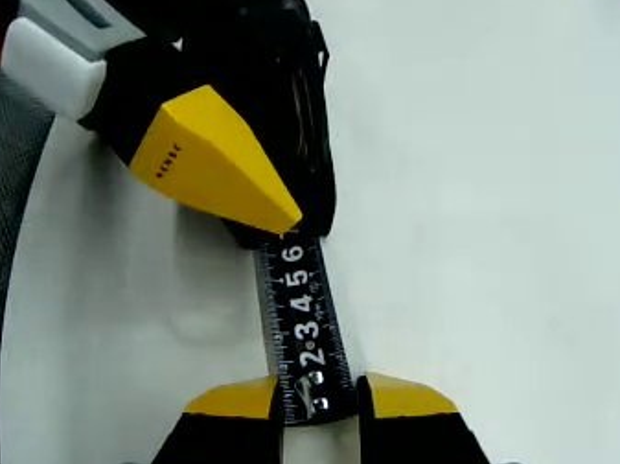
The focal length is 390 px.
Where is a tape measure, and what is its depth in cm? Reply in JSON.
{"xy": [304, 345], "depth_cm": 11.8}
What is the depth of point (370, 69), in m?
0.217
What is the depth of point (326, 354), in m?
0.117
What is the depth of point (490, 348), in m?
0.125
